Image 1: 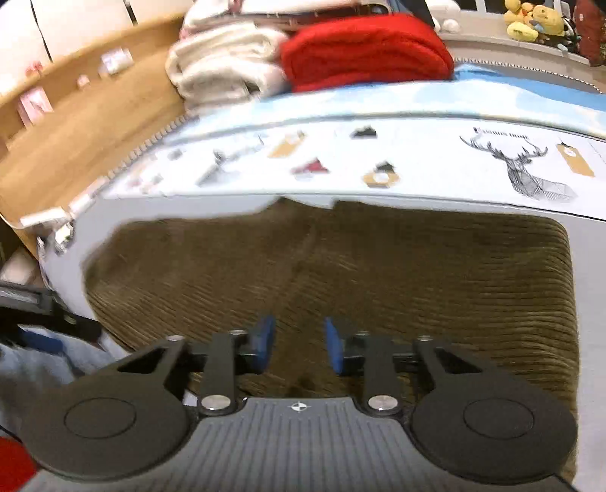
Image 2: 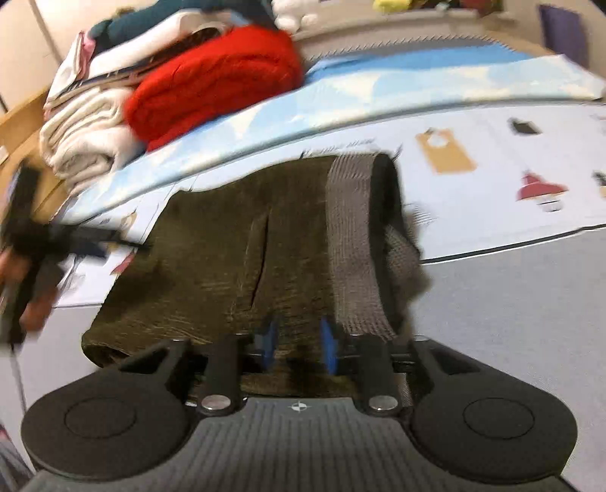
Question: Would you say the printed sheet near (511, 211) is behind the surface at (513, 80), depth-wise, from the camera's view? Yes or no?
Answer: no

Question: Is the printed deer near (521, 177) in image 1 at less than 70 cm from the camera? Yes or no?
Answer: yes

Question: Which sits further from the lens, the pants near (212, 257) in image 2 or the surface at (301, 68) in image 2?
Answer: the surface at (301, 68) in image 2

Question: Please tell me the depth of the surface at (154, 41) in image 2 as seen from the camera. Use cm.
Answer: 62.9 cm

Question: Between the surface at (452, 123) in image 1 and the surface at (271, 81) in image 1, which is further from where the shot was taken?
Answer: the surface at (271, 81) in image 1

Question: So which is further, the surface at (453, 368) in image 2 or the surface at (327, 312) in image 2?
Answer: the surface at (327, 312) in image 2

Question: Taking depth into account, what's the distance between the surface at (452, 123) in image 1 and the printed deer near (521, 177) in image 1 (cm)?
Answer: 23.8 cm

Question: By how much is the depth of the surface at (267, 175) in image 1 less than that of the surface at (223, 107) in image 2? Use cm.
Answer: 19.9 cm

